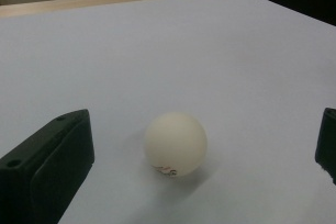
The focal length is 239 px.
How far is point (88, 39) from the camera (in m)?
0.279
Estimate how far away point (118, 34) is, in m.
0.296
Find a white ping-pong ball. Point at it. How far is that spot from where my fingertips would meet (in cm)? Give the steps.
Where the fingertips would meet: pixel (200, 119), depth ≈ 11.4 cm
White ping-pong ball: pixel (176, 143), depth ≈ 13.6 cm
Ahead = object depth − fingertip depth = 13.6 − 11.4 = 2.2 cm
Right of the fingertips ≈ -1.2 cm
Down from the fingertips ≈ 1.5 cm
Straight-line distance = √(ahead² + right² + down²) = √(2.2² + (-1.2)² + 1.5²) = 2.9 cm
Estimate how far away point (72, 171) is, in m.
0.071
